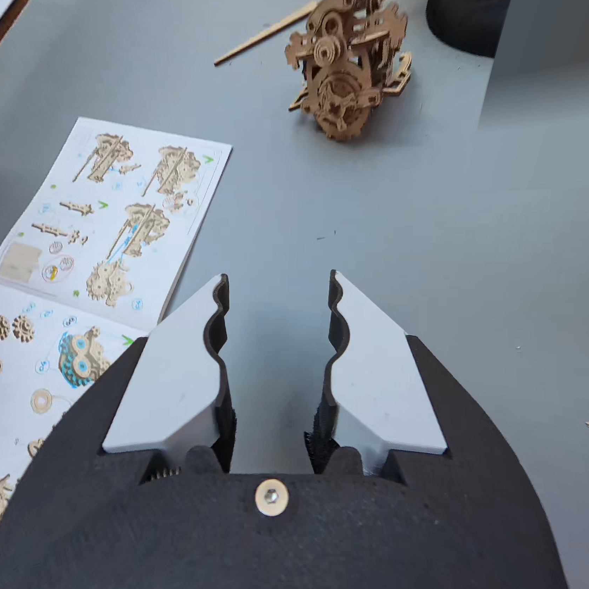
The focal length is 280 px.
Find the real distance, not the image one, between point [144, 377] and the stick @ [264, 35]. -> roughly 29.6 centimetres
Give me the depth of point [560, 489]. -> roughly 15.0 centimetres
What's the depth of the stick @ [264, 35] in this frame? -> roughly 24.5 centimetres
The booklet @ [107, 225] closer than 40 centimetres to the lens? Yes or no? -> yes
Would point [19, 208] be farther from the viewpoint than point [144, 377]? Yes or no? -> yes
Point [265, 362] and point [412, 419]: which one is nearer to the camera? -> point [412, 419]
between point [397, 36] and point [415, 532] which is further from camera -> point [397, 36]
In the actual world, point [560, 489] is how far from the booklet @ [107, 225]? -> roughly 31.8 centimetres
